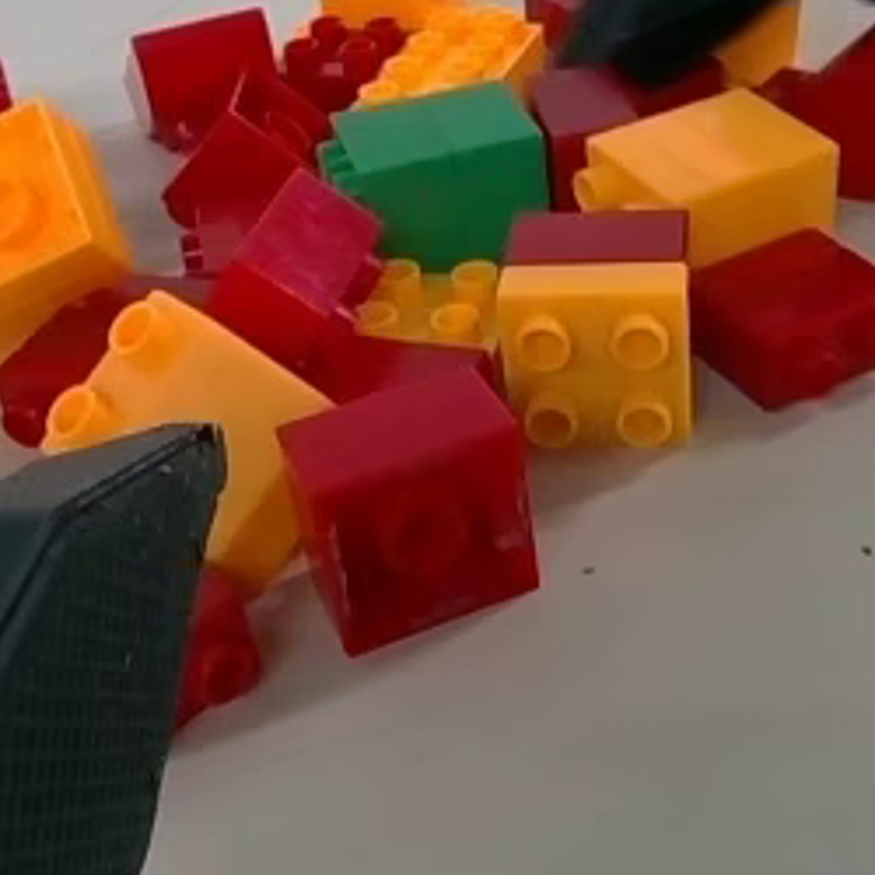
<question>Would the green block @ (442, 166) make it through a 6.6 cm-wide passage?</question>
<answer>yes</answer>
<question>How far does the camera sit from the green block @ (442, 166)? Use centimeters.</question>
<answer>26.0 cm</answer>
